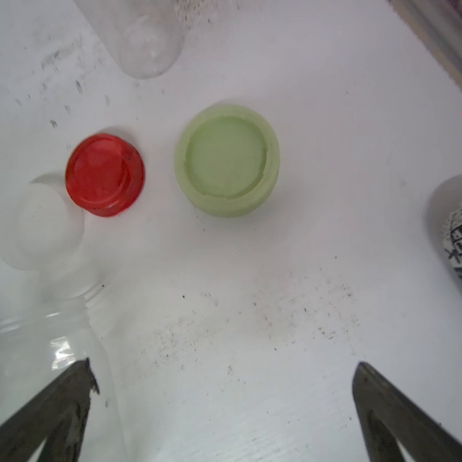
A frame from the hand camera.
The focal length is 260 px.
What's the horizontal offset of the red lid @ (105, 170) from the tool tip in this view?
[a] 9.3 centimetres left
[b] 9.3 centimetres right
[a] 9.3 centimetres left
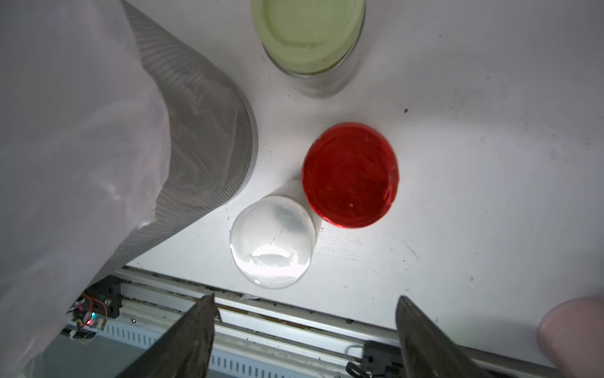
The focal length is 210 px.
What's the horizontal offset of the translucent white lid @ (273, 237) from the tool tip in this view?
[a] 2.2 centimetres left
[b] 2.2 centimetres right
[a] 2.2 centimetres left
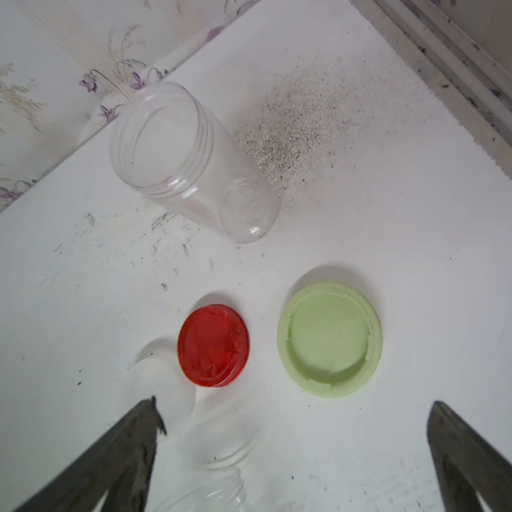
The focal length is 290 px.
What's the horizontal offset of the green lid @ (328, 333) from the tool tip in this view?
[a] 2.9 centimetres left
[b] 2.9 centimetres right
[b] 2.9 centimetres right
